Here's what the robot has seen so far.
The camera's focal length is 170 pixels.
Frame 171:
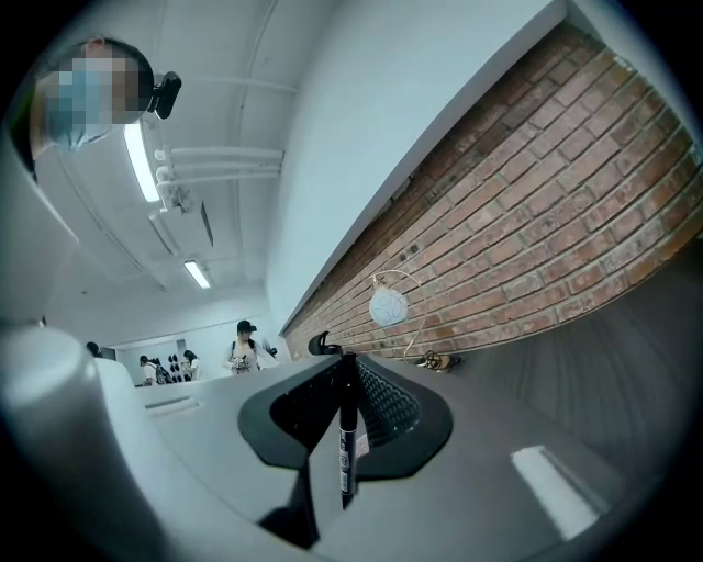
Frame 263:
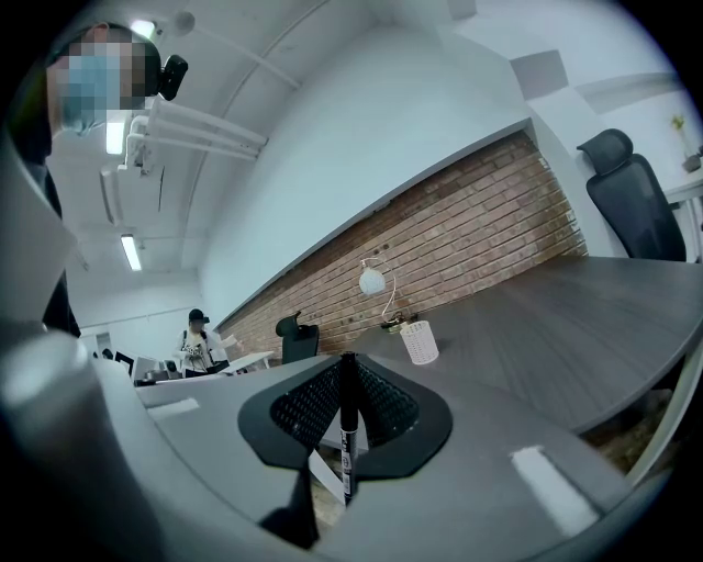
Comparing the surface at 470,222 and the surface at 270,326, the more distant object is the surface at 270,326.
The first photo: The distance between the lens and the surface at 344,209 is 76 centimetres.
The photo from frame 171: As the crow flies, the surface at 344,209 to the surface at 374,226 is 17 centimetres.
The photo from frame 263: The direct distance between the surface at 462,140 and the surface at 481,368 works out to 93 centimetres.
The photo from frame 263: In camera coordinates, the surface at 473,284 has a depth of 75 centimetres.
